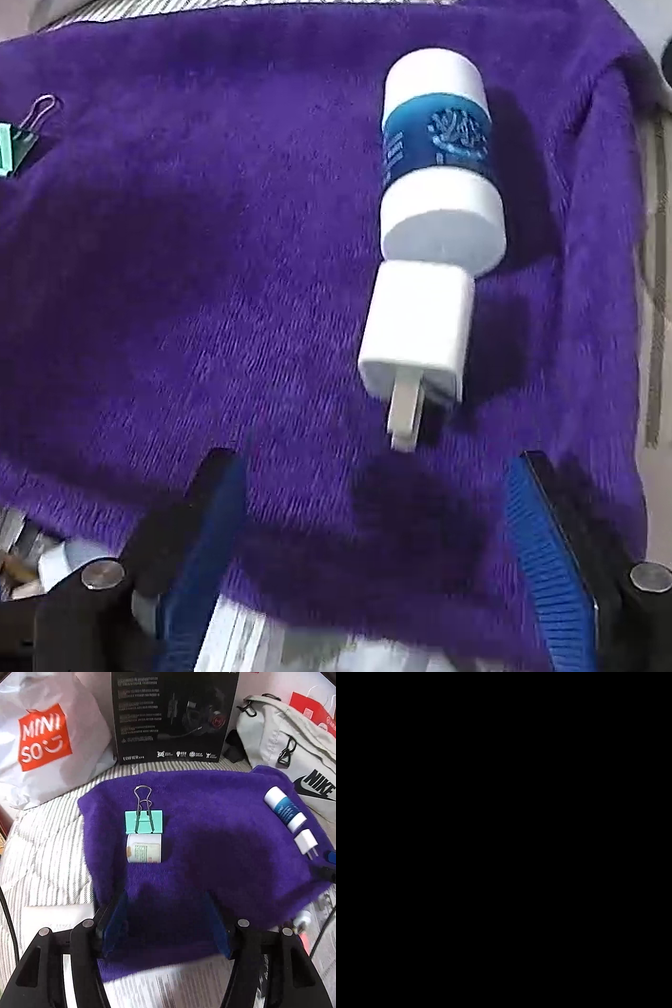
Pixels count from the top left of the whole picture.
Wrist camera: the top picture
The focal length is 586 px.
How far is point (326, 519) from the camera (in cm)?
14.6
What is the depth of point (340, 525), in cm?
14.4
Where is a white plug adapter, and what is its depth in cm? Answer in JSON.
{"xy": [415, 336], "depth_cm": 14.0}
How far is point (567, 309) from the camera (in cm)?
15.6
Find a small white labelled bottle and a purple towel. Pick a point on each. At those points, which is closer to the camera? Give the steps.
Small white labelled bottle: pixel (441, 141), depth ≈ 16.1 cm
Purple towel: pixel (222, 254), depth ≈ 19.4 cm
Depths: 16.1 < 19.4
Answer: small white labelled bottle
